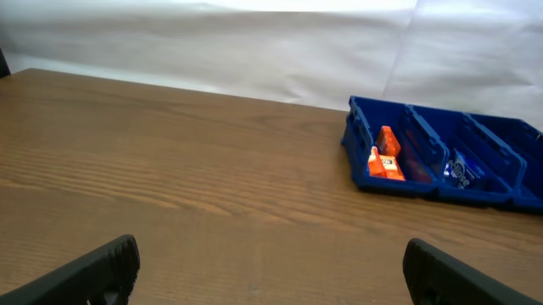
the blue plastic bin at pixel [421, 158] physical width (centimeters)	14.8
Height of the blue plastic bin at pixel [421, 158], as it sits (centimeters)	8.0
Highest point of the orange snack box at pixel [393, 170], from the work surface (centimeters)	2.4
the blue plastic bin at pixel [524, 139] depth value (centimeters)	44.5
